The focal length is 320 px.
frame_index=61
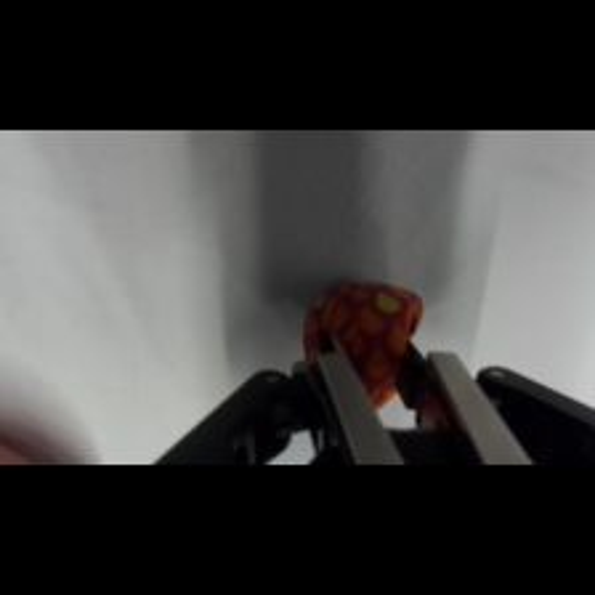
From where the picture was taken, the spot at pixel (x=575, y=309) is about 7.0 inches away.
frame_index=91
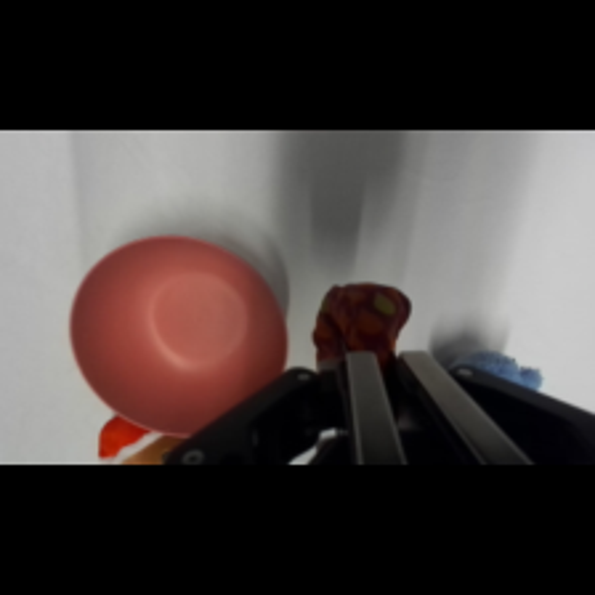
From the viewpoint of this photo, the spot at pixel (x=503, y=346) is 12.8 inches away.
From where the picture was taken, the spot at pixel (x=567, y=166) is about 11.1 inches away.
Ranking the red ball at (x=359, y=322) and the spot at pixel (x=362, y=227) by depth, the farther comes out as the spot at pixel (x=362, y=227).
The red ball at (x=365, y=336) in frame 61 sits 5.0 inches from the camera.
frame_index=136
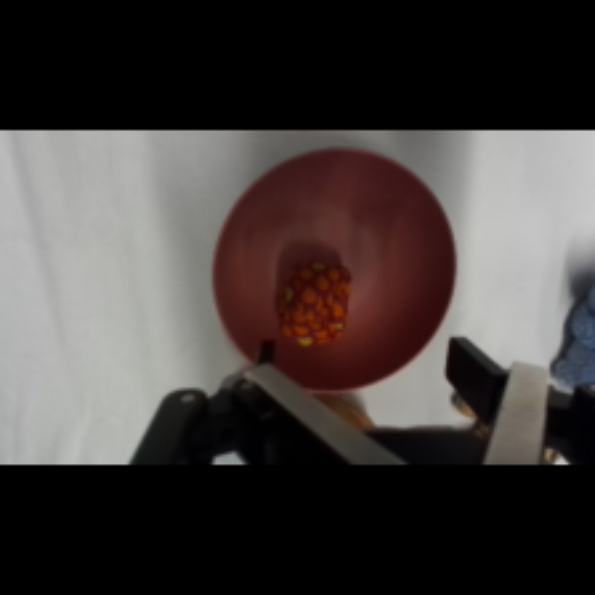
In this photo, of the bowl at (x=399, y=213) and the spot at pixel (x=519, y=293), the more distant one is the spot at pixel (x=519, y=293).
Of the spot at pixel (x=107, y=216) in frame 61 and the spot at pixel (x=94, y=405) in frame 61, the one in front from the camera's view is the spot at pixel (x=107, y=216) in frame 61.
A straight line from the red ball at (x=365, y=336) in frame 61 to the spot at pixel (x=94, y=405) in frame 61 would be 6.1 inches long.
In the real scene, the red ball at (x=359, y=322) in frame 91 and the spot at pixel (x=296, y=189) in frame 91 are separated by 7.3 inches, point to point.
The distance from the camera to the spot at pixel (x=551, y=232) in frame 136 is 11.4 inches.
